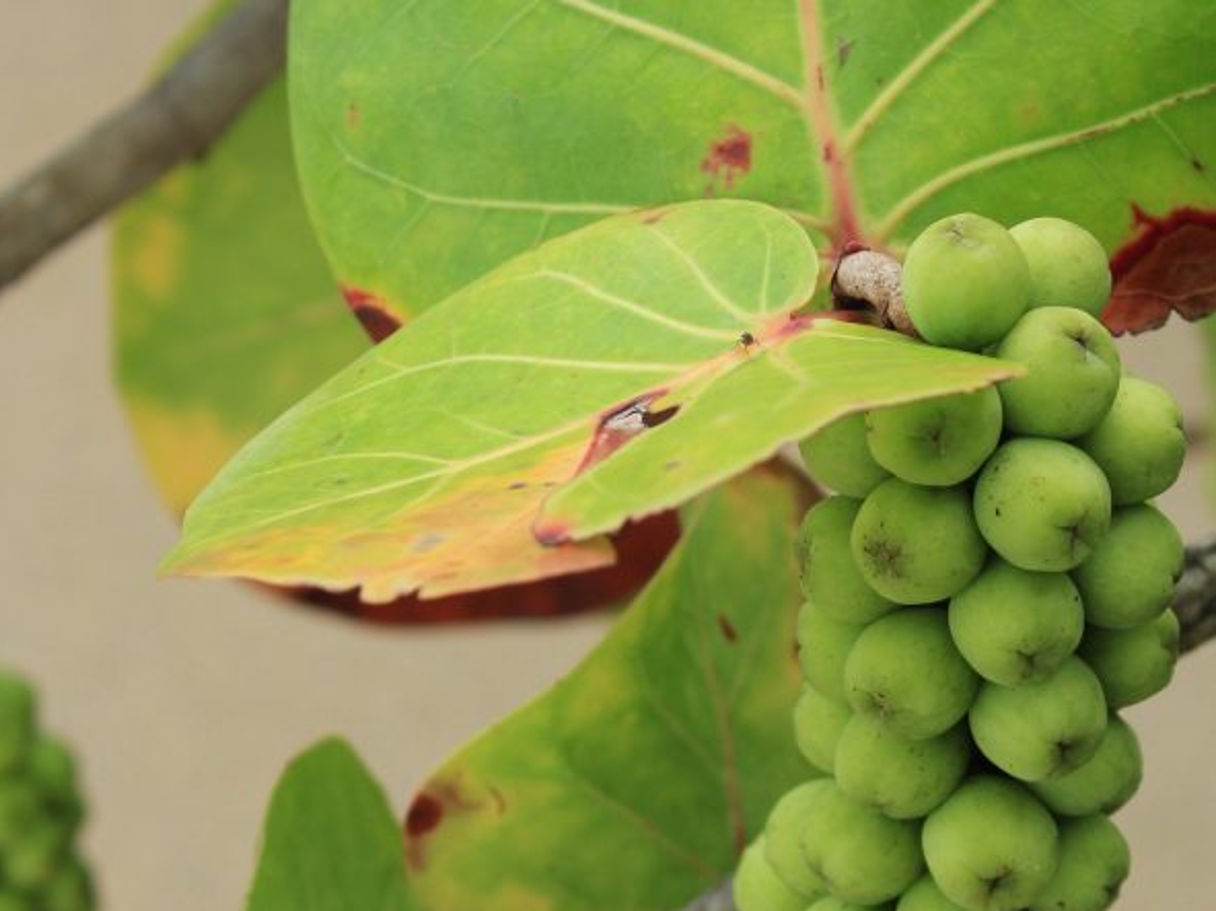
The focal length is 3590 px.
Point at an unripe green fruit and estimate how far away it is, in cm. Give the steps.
Pixel: (898, 768)
Endpoints: (836, 761), (963, 772)
Size in pixels = √((963 - 836)² + (772 - 761)²) = 127 px
Real size ≈ 1.5 cm
Distance from the camera = focal length · real size / size in pixels = 3590 · 1.5 / 127 = 42.4 cm
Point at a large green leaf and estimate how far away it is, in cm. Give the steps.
Pixel: (554, 410)
Endpoints: (169, 562), (998, 367)
Size in pixels = √((998 - 169)² + (562 - 367)²) = 852 px
Real size ≈ 9.2 cm
Distance from the camera = focal length · real size / size in pixels = 3590 · 9.2 / 852 = 38.8 cm
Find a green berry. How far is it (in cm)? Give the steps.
Pixel: (937, 436)
Endpoints: (871, 451), (1000, 422)
Size in pixels = √((1000 - 871)² + (451 - 422)²) = 132 px
Real size ≈ 1.4 cm
Distance from the camera = focal length · real size / size in pixels = 3590 · 1.4 / 132 = 38.1 cm
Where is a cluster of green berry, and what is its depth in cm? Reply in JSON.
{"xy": [953, 696], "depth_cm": 41.7}
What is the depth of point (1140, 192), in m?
0.458
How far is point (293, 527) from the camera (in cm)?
38.4
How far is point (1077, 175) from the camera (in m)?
0.459
